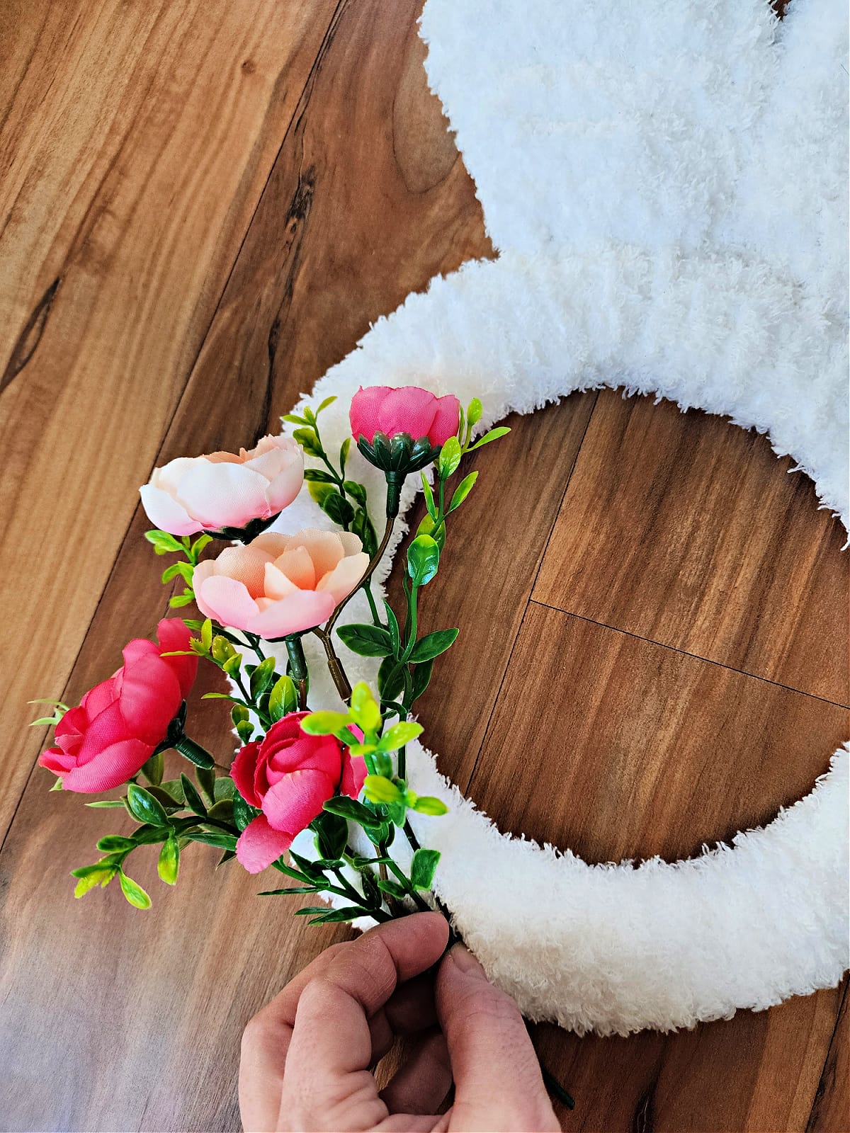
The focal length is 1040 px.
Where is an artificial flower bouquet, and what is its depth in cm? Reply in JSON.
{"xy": [271, 695], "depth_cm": 27.0}
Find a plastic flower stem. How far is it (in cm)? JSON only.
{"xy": [336, 615], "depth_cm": 27.9}
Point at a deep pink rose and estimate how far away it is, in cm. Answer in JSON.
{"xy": [122, 715], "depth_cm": 25.6}
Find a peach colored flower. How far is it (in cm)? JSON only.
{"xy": [279, 581], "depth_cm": 25.2}
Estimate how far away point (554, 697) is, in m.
0.37
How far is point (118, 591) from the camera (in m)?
0.38
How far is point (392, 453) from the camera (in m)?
0.29
